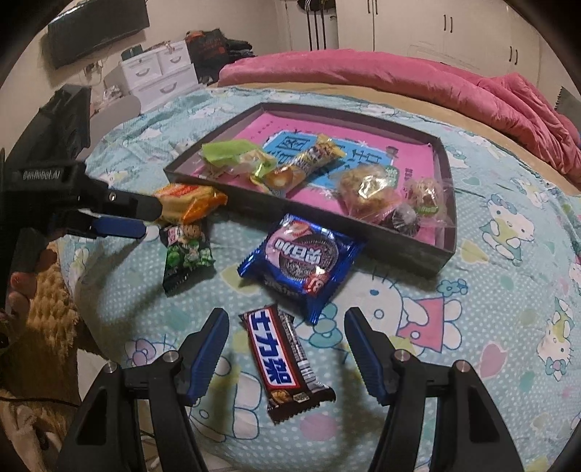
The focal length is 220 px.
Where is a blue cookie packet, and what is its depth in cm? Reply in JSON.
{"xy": [303, 259], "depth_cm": 15.6}
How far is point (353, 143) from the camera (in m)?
0.272
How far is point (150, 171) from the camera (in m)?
0.294
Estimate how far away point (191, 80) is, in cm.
114.0
